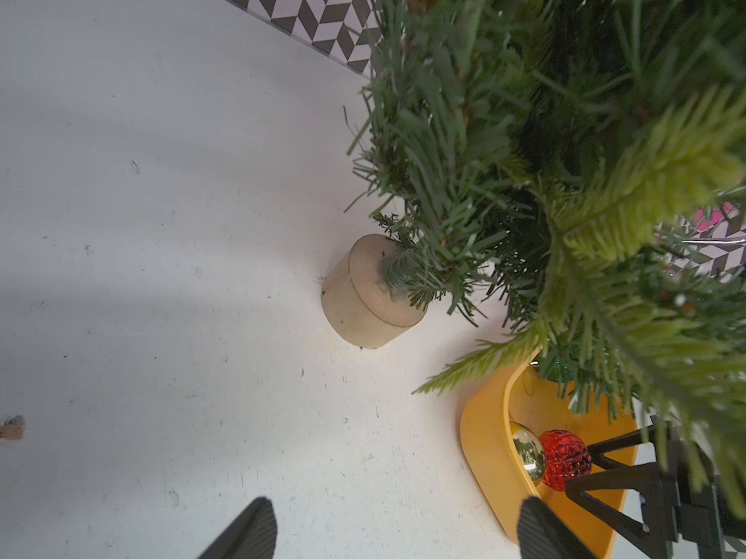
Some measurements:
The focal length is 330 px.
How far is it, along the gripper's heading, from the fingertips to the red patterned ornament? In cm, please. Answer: about 17.1 centimetres
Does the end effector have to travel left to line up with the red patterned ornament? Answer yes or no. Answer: no
